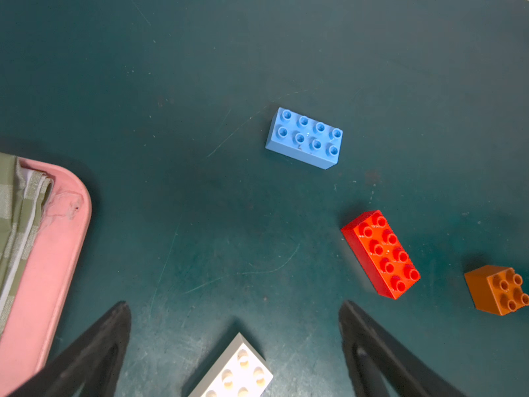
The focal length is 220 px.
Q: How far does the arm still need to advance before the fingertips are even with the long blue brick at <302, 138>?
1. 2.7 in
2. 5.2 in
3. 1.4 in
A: 2
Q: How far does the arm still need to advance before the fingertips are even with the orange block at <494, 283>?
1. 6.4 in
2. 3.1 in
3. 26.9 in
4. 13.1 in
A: 2
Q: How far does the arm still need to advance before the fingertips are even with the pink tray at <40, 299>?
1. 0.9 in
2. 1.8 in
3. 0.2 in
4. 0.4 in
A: 2
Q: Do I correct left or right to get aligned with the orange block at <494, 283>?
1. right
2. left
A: 1
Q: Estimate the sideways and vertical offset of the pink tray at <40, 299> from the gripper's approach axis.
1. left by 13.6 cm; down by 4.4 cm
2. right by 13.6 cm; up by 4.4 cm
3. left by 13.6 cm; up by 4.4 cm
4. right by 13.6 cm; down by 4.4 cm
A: 1
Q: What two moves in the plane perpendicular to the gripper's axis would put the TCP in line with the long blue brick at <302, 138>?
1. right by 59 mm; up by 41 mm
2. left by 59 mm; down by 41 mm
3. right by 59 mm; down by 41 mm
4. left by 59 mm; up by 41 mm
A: 1
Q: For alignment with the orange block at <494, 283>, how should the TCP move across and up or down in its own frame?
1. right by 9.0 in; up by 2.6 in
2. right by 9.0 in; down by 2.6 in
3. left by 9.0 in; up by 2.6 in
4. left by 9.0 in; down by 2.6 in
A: 2
